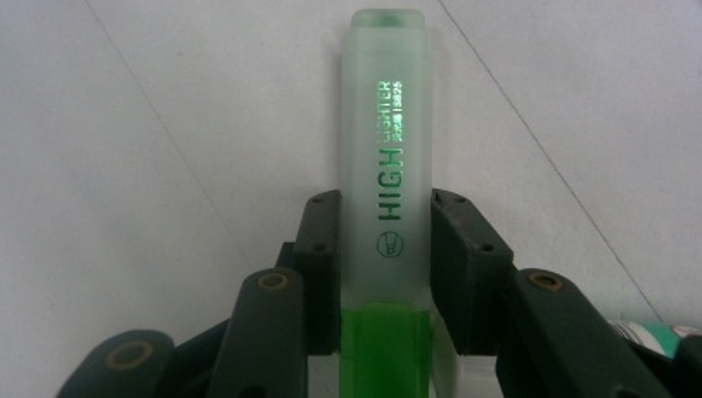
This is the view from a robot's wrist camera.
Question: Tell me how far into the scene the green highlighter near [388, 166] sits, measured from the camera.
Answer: About 84 mm.

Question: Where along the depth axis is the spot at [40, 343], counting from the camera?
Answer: About 111 mm.

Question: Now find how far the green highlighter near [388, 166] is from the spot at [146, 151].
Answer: About 76 mm.

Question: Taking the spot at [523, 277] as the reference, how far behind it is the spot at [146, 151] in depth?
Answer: About 44 mm.

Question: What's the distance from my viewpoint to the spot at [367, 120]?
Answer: About 85 mm.

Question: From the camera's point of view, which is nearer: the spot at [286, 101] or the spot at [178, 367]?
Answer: The spot at [178, 367].

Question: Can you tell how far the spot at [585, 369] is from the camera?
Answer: About 49 mm.

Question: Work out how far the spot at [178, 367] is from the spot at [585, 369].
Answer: About 59 mm.

